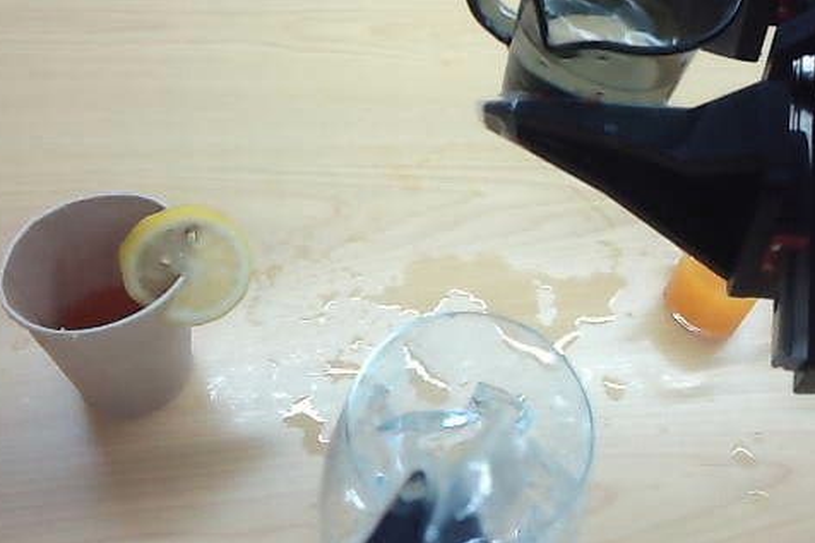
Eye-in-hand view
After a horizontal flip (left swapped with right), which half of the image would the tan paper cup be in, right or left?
Right
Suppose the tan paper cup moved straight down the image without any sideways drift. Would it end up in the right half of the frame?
No
